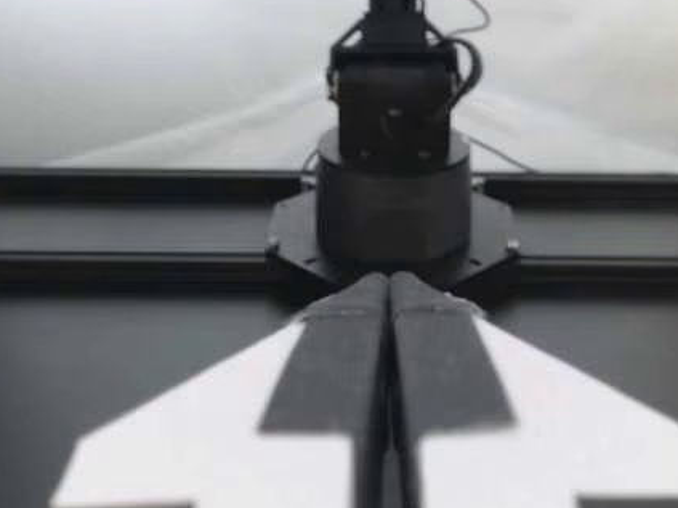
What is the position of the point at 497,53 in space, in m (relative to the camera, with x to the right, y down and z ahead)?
(0.145, -0.184, 0.932)

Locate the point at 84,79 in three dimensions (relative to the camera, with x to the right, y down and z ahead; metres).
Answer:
(-0.232, -0.160, 0.948)

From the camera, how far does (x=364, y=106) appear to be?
0.65 m

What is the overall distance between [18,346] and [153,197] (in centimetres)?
24.6

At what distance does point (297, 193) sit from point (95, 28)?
234 millimetres

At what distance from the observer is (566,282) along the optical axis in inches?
29.23

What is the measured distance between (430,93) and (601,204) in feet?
0.96

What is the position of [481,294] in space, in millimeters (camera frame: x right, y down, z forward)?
(100, 28, 716)

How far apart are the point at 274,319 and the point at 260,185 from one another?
0.720 ft

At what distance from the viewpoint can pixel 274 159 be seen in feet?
3.20

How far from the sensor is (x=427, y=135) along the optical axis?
663 millimetres

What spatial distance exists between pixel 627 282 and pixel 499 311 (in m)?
0.10

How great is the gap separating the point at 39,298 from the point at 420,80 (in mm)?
321

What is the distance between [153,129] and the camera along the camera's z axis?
968mm

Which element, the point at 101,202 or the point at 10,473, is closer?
the point at 10,473

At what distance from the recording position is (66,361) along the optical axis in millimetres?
674

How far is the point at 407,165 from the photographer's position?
680 millimetres

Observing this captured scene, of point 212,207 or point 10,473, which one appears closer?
point 10,473

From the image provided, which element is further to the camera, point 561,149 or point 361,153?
point 561,149

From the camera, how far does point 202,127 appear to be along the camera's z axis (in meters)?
0.96

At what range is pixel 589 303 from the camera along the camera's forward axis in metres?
0.72
